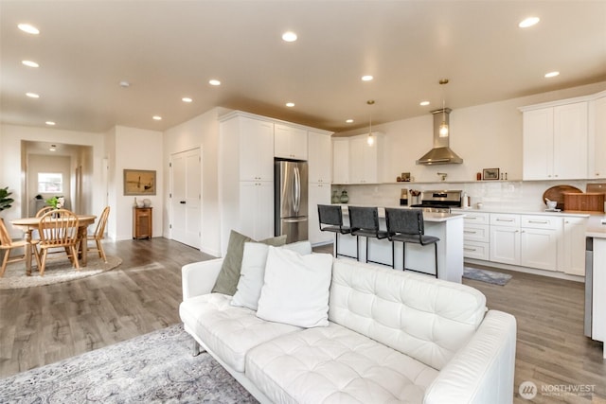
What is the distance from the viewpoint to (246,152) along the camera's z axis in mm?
4844

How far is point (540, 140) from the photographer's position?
169 inches

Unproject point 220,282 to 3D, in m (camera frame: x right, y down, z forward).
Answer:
(-0.64, 0.63, 2.22)

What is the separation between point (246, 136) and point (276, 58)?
175 centimetres

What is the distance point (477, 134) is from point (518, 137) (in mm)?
621

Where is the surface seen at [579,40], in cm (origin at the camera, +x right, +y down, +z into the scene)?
(284, -166, 293)

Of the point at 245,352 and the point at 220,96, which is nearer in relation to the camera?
the point at 245,352

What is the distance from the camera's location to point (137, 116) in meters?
5.92

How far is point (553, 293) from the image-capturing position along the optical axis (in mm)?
3375

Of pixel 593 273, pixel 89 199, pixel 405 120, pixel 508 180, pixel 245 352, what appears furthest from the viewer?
pixel 89 199

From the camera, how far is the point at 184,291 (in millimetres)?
2162

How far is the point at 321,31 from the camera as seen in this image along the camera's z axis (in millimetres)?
2770

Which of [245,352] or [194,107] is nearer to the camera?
[245,352]

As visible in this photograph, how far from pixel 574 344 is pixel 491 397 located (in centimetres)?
195

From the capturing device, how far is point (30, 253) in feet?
13.6

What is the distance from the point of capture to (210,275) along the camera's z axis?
7.41 ft

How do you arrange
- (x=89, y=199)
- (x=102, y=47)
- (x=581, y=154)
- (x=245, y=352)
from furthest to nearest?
(x=89, y=199) → (x=581, y=154) → (x=102, y=47) → (x=245, y=352)

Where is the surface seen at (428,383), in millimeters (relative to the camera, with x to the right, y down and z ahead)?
(521, 755, 1188)

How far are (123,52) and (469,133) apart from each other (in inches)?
217

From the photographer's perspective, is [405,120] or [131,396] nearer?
[131,396]

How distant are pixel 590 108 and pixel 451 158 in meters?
1.84

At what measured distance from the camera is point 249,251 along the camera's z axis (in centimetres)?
205

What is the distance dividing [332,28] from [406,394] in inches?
114
